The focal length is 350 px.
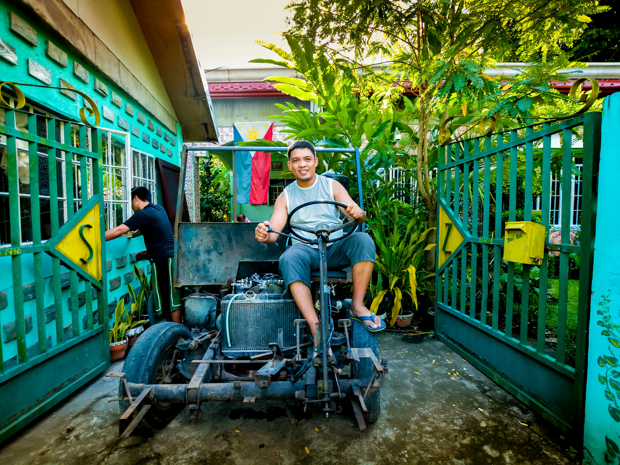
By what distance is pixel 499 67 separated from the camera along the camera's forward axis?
4.29 metres

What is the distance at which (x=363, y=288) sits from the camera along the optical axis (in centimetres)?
271

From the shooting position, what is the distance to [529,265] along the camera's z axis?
2551 millimetres

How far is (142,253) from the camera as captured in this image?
165 inches

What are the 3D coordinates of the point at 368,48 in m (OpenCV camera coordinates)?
(0.69, -2.18, 4.13)

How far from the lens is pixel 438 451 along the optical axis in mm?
2085

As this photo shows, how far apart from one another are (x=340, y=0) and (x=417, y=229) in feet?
9.22

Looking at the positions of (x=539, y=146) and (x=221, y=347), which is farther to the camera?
(x=539, y=146)

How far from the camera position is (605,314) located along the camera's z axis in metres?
1.90

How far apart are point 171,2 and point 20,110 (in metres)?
3.54

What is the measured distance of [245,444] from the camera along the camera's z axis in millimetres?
2175

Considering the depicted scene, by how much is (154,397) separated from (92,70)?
3.80 meters

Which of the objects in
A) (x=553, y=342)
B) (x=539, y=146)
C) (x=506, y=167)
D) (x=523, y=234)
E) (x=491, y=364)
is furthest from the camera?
(x=539, y=146)

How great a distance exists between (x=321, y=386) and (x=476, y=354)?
1971mm

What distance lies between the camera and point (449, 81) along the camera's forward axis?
3.31 metres

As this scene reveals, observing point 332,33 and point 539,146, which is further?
point 539,146

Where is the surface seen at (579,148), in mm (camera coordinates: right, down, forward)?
(2271, -706, 2929)

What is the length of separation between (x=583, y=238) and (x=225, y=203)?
24.9 feet

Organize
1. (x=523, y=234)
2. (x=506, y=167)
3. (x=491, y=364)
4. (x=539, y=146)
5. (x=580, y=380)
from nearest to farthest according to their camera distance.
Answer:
(x=580, y=380), (x=523, y=234), (x=491, y=364), (x=506, y=167), (x=539, y=146)

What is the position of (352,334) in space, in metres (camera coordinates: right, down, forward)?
(0.32, 0.78, 2.65)

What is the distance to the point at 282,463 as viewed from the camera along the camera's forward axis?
2006 millimetres

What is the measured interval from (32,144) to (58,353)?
1533mm

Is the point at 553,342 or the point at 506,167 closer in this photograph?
the point at 553,342
